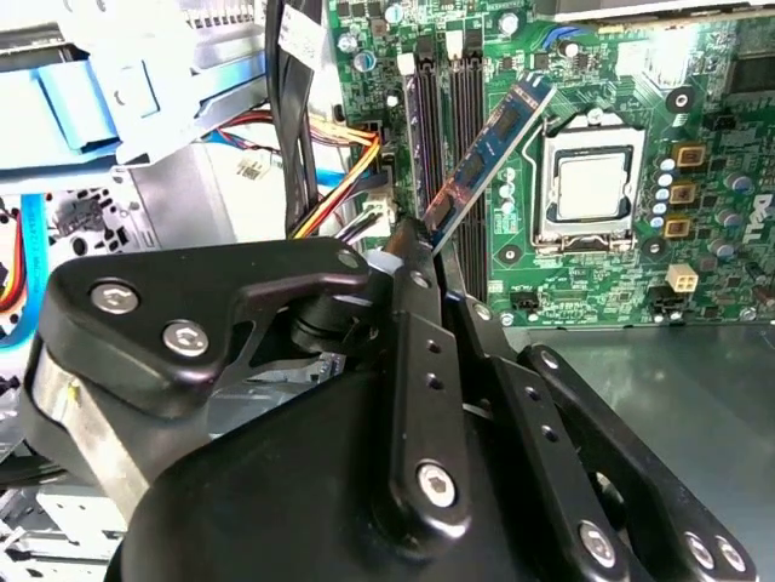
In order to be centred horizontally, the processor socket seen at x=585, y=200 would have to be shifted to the left.
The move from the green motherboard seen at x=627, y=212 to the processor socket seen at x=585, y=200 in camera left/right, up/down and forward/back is 0.9 inches to the left, 0.2 inches up and 0.0 inches back.
